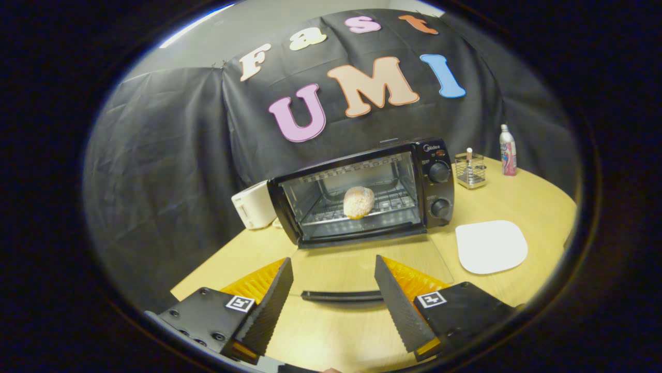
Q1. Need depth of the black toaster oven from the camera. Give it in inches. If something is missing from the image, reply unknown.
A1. 9.4

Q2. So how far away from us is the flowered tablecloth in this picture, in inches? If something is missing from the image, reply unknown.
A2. unknown

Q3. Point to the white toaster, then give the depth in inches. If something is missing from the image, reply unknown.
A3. (253, 205), 21.8 in

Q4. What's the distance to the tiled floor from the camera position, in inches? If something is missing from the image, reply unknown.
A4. unknown

